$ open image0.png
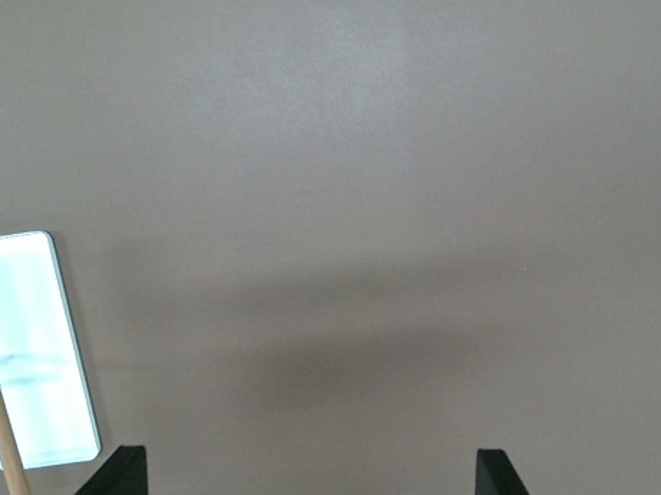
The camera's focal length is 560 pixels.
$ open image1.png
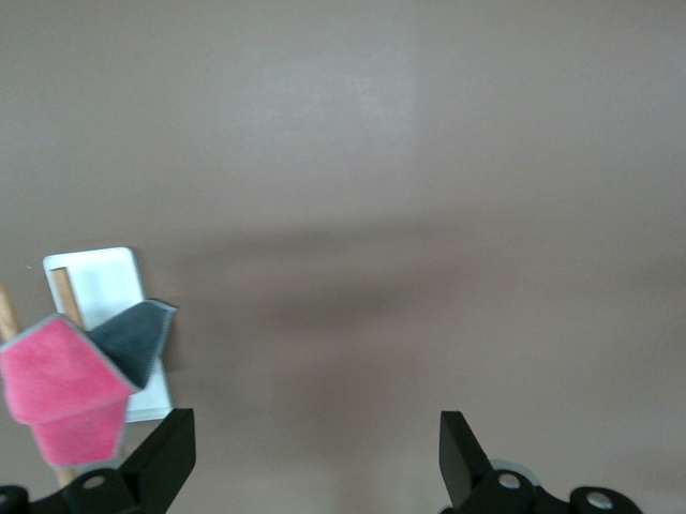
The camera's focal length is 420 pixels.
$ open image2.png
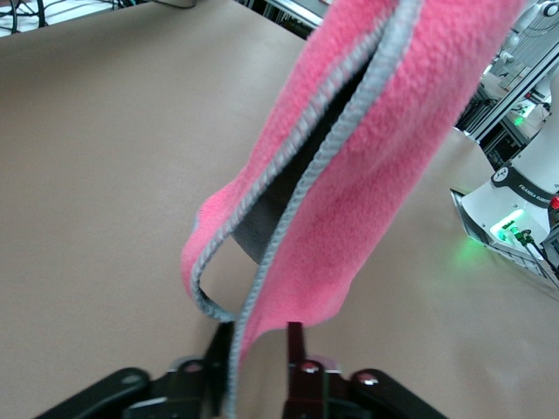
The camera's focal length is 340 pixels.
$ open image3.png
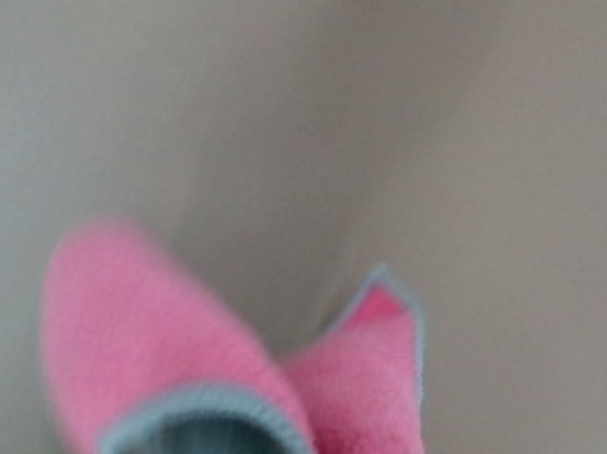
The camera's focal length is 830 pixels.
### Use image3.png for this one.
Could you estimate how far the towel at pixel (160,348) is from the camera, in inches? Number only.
7.1

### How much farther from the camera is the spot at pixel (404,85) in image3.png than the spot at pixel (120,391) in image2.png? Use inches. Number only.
15.1

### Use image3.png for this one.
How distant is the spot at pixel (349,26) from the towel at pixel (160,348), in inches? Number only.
13.2

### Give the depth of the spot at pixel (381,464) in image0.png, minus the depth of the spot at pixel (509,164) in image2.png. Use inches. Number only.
-6.5

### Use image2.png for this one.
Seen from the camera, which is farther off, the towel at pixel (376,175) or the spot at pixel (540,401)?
spot at pixel (540,401)

